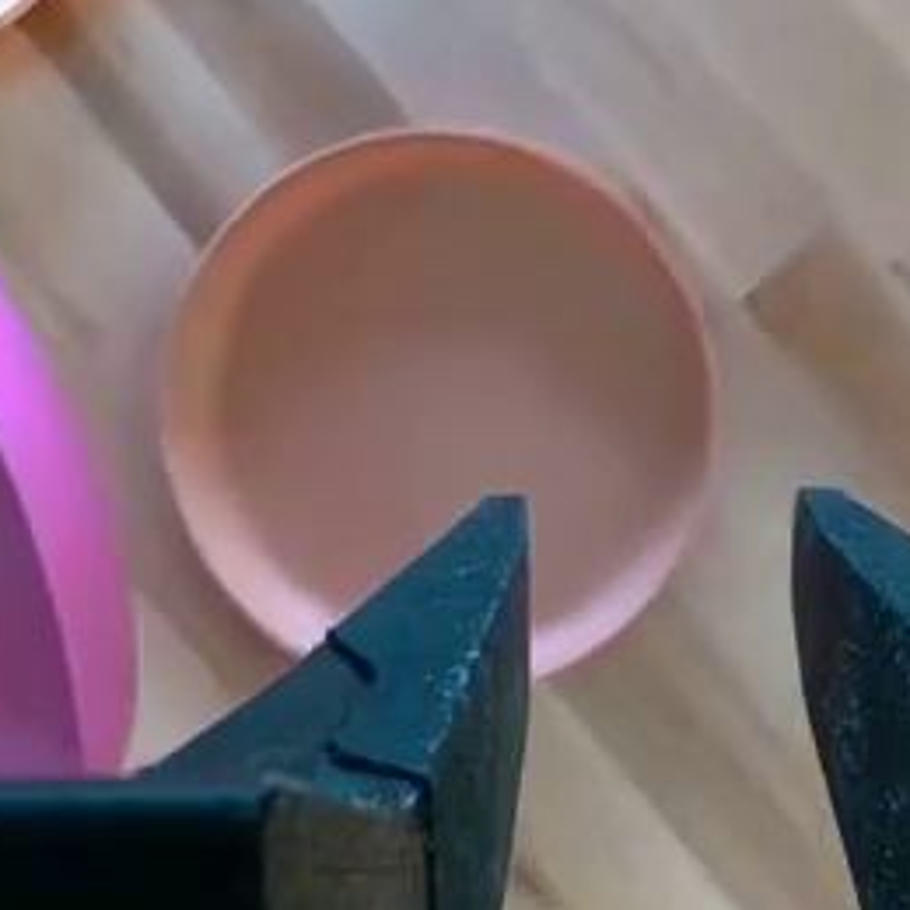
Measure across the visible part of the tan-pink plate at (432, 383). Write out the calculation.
Real size ≈ 18.8 cm
Edges: (166, 370), (717, 424)
Size in the image = √((717 − 166)² + (424 − 370)²) = 554 px
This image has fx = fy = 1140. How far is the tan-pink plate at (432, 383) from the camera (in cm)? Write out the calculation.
Distance from the camera = focal length × real size / size in the image = 1140 × 18.8 / 554 = 38.7 cm
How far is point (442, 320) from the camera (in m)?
0.39
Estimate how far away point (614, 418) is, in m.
0.38
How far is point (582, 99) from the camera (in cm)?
38.0
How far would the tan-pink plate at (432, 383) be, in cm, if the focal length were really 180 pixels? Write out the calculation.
Distance from the camera = focal length × real size / size in the image = 180 × 18.8 / 554 = 6.1 cm
